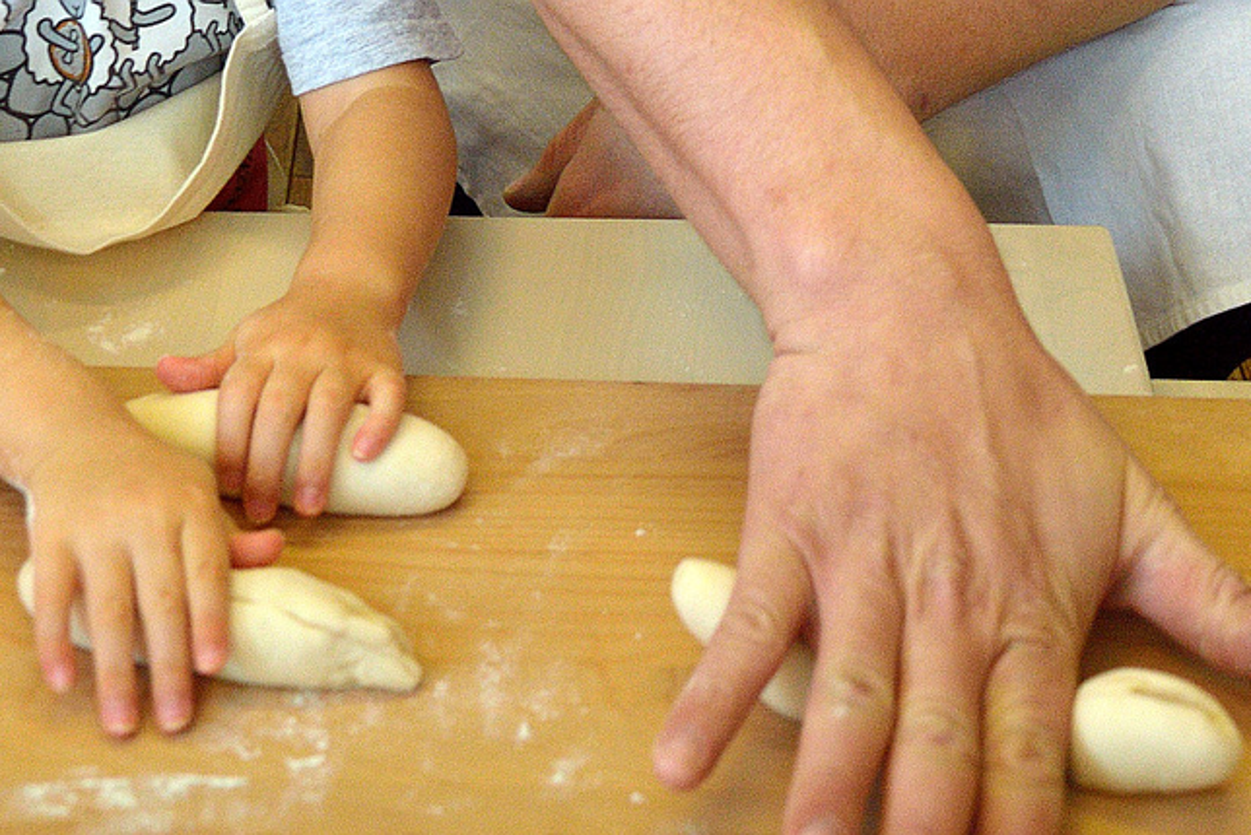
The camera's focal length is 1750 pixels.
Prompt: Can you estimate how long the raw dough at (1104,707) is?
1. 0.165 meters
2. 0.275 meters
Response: 1

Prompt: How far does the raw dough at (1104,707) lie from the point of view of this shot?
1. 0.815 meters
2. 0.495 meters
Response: 2

